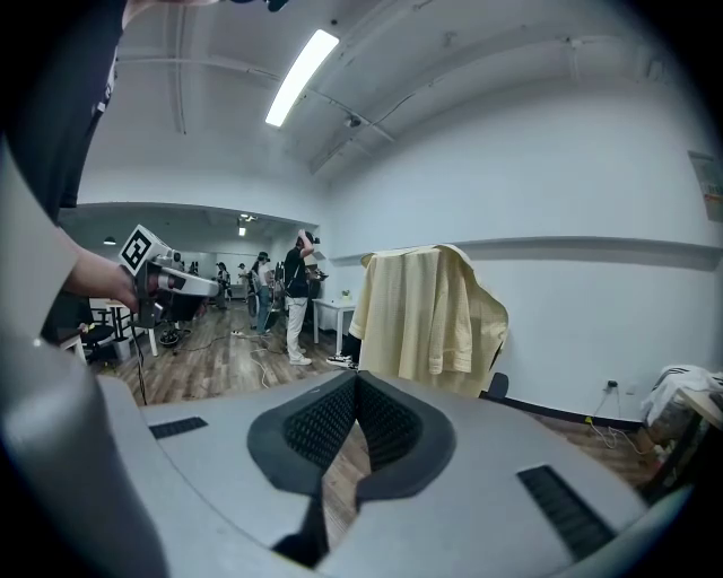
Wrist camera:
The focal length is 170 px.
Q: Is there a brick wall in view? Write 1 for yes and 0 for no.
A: 0
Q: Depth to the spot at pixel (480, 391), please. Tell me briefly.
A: Around 1.3ft.
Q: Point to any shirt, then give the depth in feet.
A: (432, 315), 1.4ft
